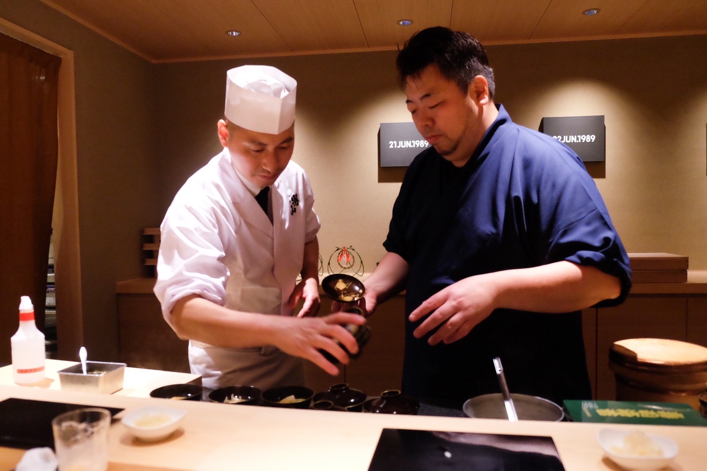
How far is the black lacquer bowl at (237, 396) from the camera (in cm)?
130.8
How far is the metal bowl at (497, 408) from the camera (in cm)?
116.3
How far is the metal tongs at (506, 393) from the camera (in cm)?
112.4
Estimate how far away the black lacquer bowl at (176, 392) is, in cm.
136.0
